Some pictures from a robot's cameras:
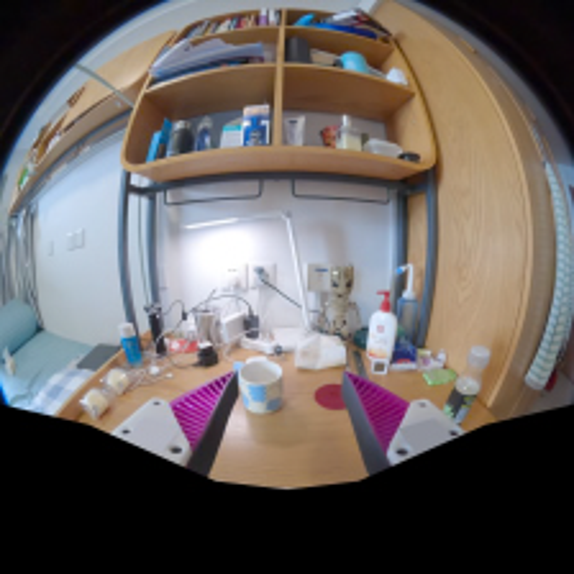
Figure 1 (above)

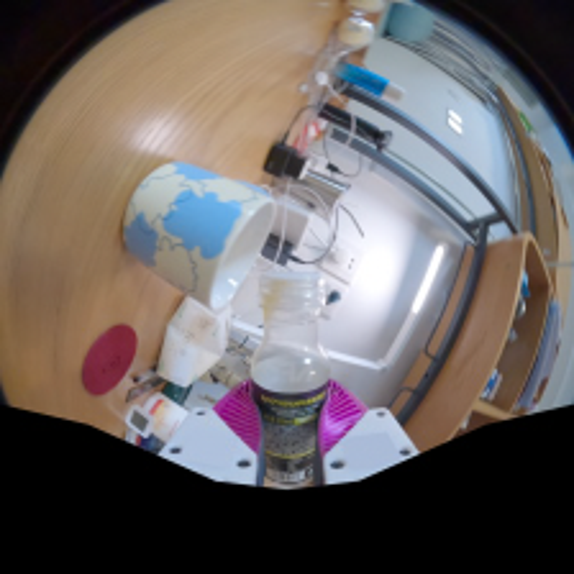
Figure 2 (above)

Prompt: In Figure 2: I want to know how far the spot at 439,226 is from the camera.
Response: 20.6 inches

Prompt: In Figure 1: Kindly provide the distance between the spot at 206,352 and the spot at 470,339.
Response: 26.5 inches

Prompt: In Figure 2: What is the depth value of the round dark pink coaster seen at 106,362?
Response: 5.7 inches

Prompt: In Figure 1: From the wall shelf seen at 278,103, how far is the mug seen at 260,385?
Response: 23.3 inches

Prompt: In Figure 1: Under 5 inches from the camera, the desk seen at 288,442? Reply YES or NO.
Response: NO

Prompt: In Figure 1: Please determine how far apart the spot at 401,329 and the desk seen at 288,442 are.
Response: 19.4 inches

